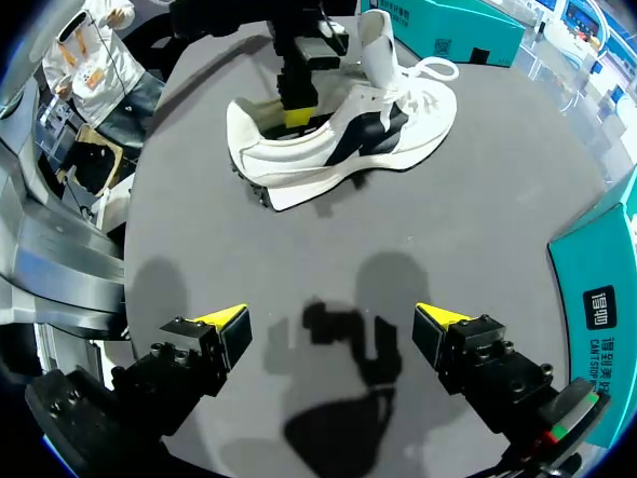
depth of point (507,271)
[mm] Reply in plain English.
Point (507,271) has a depth from the camera of 196 mm.
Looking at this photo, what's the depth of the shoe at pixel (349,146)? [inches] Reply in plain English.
The camera is separated from the shoe at pixel (349,146) by 7.8 in.
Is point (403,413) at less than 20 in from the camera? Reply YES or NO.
YES
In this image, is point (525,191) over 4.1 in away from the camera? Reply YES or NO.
YES
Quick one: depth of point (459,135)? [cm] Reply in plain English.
The camera sees point (459,135) at a depth of 25.7 cm.
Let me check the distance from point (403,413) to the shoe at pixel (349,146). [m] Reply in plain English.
The distance separating point (403,413) and the shoe at pixel (349,146) is roughly 0.276 m.
